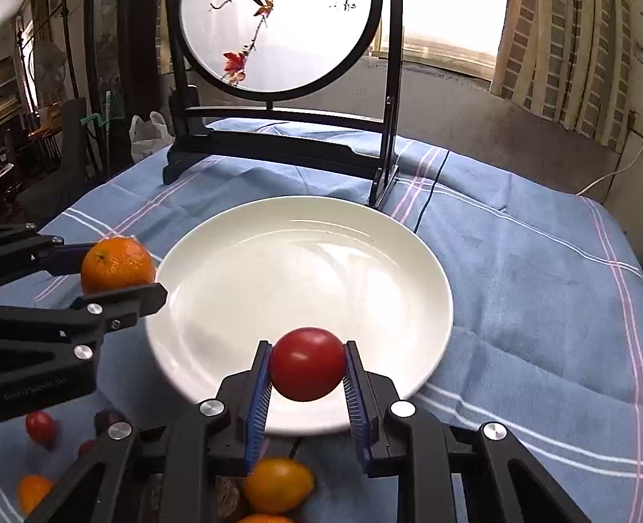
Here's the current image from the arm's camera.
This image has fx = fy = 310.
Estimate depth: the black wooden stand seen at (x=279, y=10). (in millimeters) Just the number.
293
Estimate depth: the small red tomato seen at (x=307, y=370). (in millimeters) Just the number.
103
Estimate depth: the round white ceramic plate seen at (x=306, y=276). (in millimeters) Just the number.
290
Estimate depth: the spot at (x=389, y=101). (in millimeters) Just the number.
317
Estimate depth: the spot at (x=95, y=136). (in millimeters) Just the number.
1458
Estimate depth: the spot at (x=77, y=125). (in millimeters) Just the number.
1310
